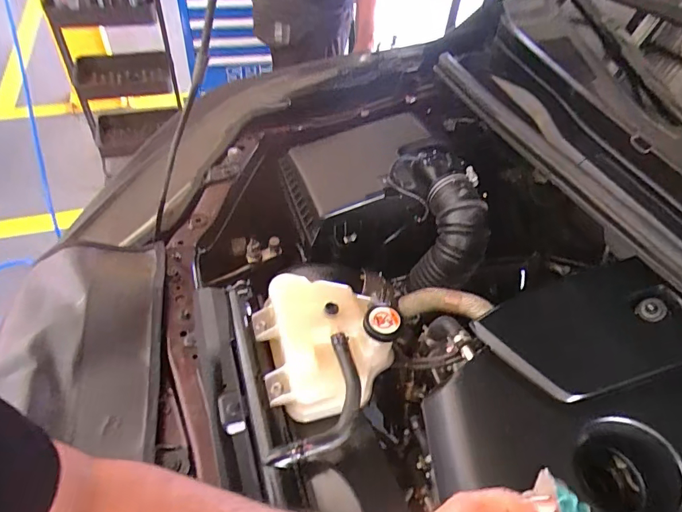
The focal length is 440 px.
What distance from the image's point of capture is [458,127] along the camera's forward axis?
105.0 centimetres

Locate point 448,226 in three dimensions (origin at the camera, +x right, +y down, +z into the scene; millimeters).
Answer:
(177, -49, 731)

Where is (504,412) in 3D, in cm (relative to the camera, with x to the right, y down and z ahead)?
(17.7, 16.9, 48.1)

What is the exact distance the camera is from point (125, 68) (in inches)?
81.95

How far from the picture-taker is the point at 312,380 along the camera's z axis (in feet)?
1.71

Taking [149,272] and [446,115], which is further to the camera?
[446,115]

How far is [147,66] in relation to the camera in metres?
2.10

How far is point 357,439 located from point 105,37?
2327 millimetres

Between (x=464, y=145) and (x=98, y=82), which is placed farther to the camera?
(x=98, y=82)

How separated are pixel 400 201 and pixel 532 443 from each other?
404 mm

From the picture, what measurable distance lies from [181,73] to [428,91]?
5.030ft

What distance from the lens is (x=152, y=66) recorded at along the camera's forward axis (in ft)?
6.86

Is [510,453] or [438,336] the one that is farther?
[438,336]

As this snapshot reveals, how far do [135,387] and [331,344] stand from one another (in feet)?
0.79

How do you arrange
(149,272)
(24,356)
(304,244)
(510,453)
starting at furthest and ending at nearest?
(304,244)
(149,272)
(24,356)
(510,453)

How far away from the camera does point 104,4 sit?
5.593 ft

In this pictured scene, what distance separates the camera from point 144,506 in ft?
1.02

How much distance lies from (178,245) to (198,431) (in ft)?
0.96

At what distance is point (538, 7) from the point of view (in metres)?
0.85

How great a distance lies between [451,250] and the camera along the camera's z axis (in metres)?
0.72

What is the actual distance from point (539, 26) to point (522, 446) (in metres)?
0.75

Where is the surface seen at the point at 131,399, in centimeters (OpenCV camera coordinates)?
(-24.8, 17.0, 52.6)

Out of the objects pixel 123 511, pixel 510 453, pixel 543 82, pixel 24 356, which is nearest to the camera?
pixel 123 511
